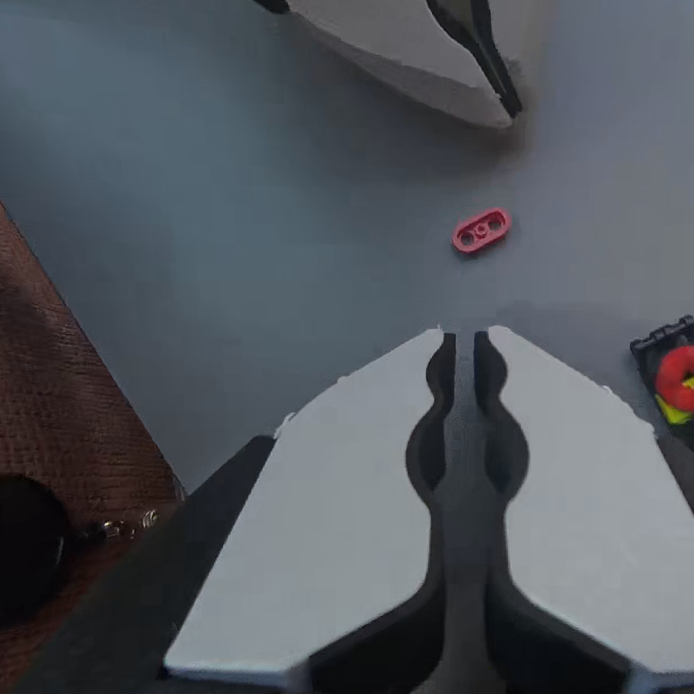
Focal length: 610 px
camera-to-point at x=30, y=106 distance (cm): 19
the point at x=197, y=209 camera distance (cm): 18
the point at x=30, y=106 / the point at x=673, y=16 distance (cm): 18
nearest pick (the point at x=566, y=376, the point at x=543, y=482): point at x=543, y=482
depth at the point at x=620, y=24 (cm): 16
sensor-to-point at x=251, y=366 distance (cm): 17
the point at x=673, y=16 depth value (cm): 16
